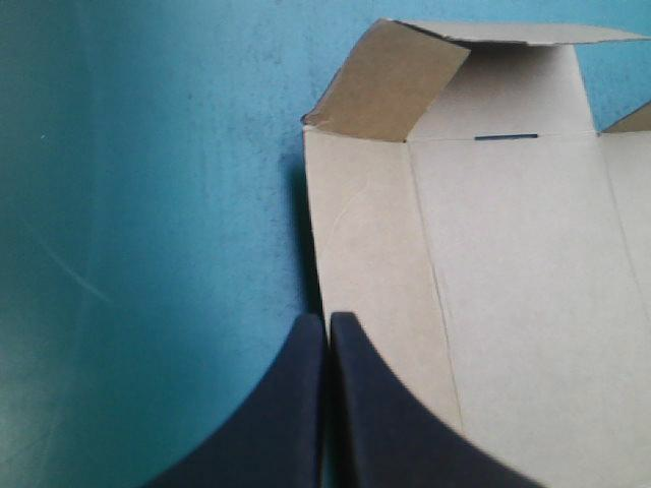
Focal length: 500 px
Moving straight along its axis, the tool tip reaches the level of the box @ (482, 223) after 27.0 cm.
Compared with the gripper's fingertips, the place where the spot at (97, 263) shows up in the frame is higher.
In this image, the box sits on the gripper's right.
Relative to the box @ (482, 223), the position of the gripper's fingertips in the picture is lower.
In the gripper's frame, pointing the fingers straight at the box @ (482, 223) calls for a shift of 12.9 cm to the right and 7.3 cm down.
